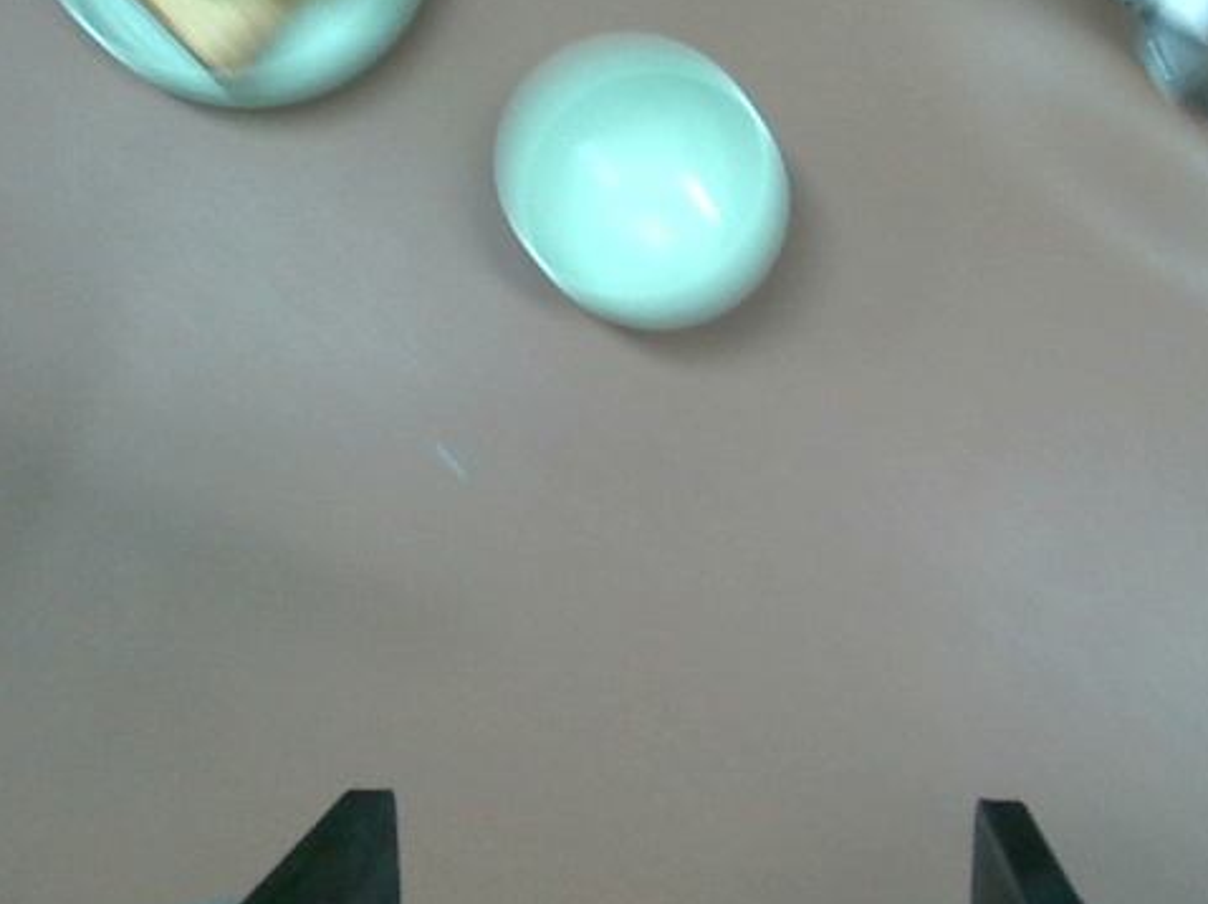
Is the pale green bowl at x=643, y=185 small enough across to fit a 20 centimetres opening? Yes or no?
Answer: yes
